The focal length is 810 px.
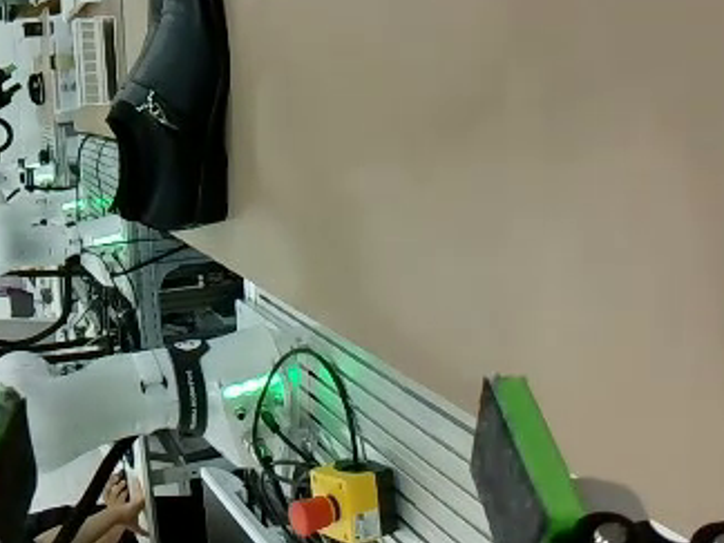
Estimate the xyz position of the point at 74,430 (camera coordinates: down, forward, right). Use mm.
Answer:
(202, 944, -347)

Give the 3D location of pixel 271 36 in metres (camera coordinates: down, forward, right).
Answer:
(-0.186, 0.622, -0.069)

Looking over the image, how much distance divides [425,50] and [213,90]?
1.149 feet

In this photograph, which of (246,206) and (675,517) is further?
(246,206)

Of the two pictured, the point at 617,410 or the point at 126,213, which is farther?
the point at 126,213

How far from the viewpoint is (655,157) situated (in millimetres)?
294

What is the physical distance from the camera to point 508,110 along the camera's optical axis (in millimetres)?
372

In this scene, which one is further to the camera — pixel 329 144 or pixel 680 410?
pixel 329 144

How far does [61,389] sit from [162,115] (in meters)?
0.41

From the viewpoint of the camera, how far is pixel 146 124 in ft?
2.40

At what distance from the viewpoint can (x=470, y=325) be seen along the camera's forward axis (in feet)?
1.40

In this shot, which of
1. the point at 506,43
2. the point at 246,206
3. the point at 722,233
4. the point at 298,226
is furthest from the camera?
the point at 246,206

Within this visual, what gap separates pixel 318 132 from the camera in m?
0.57

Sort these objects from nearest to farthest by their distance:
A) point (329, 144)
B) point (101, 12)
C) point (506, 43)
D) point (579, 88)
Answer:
point (579, 88) < point (506, 43) < point (329, 144) < point (101, 12)

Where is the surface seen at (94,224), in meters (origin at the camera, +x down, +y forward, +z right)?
(-0.127, 2.202, -0.751)

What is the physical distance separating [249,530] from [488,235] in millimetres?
837

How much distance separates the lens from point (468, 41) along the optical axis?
393 mm

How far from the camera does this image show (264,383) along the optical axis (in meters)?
1.02

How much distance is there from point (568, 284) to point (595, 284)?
0.02 m

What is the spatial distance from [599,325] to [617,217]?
4.7 cm

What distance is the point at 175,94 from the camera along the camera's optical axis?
2.349ft

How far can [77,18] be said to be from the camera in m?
2.18

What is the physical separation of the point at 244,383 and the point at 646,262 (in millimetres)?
785
